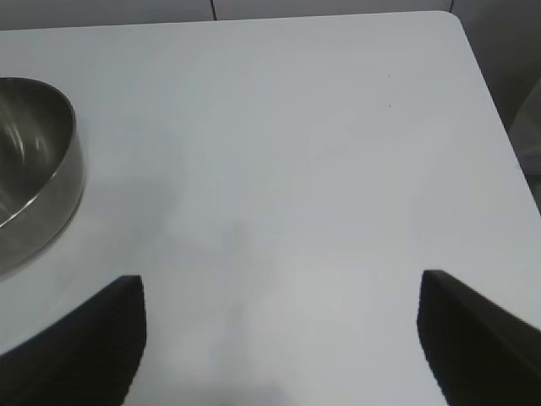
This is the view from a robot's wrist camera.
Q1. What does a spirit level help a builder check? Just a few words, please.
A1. Whether a surface is level

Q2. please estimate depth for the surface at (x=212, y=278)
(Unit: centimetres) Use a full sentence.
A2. The estimated depth of the surface at (x=212, y=278) from the camera is 36.8 centimeters.

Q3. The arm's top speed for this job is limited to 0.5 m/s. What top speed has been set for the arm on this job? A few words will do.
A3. 0.5 m/s

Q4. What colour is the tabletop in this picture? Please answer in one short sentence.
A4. The tabletop is white.

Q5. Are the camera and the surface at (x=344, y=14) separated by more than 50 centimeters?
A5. Yes.

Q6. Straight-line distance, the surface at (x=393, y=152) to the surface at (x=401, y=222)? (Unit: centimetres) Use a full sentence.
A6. The segment joining the surface at (x=393, y=152) and the surface at (x=401, y=222) has a length of 9.2 centimeters.

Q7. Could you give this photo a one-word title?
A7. Tabletop

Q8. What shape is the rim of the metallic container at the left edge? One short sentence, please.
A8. Its rim looks round.

